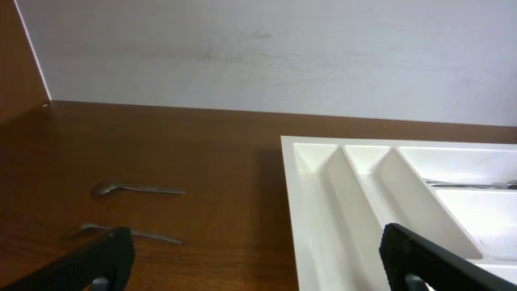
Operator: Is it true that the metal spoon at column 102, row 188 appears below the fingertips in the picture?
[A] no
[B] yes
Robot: A
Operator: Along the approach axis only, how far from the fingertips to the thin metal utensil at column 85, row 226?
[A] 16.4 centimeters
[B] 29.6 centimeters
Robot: A
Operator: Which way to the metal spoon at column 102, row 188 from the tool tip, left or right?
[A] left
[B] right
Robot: A
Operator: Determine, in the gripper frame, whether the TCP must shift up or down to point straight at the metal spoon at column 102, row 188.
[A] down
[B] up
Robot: A
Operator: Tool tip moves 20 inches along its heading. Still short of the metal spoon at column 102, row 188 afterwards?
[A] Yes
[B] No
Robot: B
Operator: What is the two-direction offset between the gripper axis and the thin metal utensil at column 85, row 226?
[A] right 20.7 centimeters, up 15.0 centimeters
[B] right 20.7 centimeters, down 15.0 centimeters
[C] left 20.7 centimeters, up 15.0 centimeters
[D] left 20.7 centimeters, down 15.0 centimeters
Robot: D
